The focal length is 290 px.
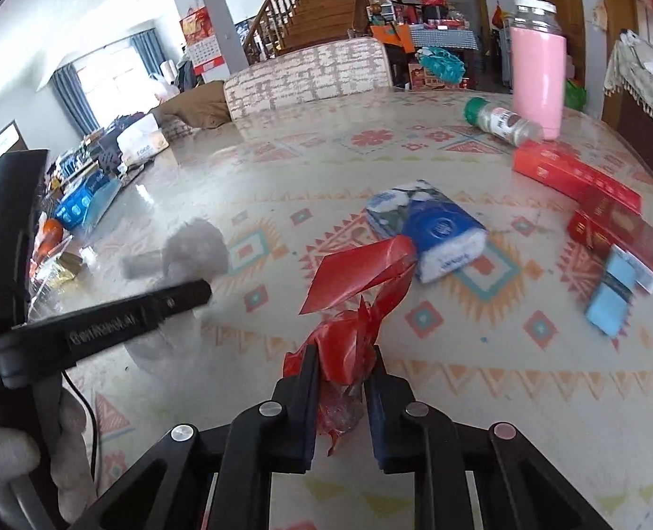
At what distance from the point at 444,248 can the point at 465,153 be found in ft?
0.575

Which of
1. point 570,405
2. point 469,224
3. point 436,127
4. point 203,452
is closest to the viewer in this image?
point 203,452

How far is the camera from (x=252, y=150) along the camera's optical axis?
0.420 metres

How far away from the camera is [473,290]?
159mm

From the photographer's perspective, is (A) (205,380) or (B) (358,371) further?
(A) (205,380)

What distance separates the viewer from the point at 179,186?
414mm

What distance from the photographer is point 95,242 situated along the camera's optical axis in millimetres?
395

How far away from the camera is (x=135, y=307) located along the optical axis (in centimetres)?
10.5

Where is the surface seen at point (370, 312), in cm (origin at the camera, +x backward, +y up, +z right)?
(-11.2, -1.9, 1.7)

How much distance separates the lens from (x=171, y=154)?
614mm

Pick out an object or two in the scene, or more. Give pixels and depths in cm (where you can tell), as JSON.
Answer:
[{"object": "pink tumbler", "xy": [538, 65]}, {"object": "clear bag", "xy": [175, 338]}, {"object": "small light-blue pack", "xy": [613, 294]}, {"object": "crumpled red plastic bag", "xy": [360, 282], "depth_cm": 11.8}, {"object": "blue tissue pack", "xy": [426, 228], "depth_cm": 16.7}]

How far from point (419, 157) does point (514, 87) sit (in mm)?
171

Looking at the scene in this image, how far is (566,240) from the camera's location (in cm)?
16.1

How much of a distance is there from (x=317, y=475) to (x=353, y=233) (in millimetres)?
167

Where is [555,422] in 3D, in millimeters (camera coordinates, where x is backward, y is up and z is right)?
(-92, -76, 111)

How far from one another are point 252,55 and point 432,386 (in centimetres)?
351.1

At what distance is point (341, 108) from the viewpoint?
473mm

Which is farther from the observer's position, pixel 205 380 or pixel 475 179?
pixel 475 179
